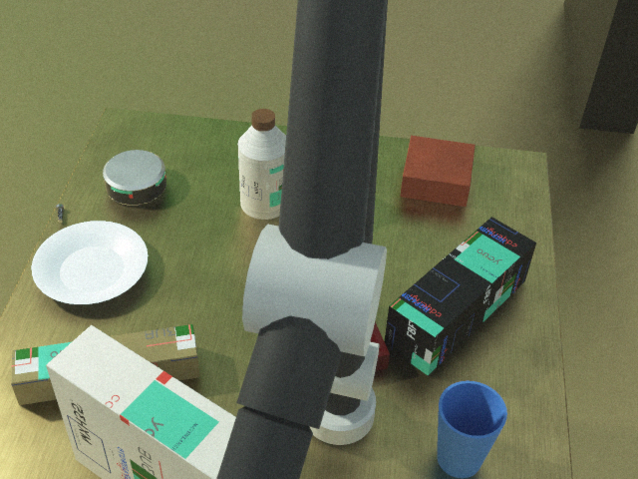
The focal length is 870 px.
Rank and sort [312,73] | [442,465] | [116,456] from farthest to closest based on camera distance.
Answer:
[442,465], [116,456], [312,73]

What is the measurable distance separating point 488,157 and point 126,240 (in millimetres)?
540

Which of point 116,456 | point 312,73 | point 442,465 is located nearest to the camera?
point 312,73

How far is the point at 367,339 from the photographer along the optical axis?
0.464 m

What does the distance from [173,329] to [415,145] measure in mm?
458

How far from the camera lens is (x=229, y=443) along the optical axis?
1.477 ft

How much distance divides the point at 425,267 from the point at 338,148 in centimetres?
70.3

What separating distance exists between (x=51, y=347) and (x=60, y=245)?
192mm

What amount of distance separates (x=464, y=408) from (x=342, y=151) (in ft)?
1.767

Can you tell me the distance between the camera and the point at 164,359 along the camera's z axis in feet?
3.160

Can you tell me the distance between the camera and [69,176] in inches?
103.20

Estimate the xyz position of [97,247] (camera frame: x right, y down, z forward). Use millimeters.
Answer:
(-289, 11, 1132)

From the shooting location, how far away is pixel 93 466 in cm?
89.7

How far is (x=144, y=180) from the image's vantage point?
3.875ft

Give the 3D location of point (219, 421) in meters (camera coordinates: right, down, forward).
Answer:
(-0.087, 0.159, 0.764)

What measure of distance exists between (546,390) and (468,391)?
148mm

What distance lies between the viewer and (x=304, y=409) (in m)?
0.443

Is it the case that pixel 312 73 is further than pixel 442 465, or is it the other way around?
pixel 442 465

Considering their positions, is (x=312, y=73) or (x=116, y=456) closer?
(x=312, y=73)

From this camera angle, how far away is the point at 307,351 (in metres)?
0.446

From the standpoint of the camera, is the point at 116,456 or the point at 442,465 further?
the point at 442,465

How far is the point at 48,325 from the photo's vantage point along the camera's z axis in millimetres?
1044

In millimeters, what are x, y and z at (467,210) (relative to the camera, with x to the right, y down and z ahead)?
(204, -40, 1210)
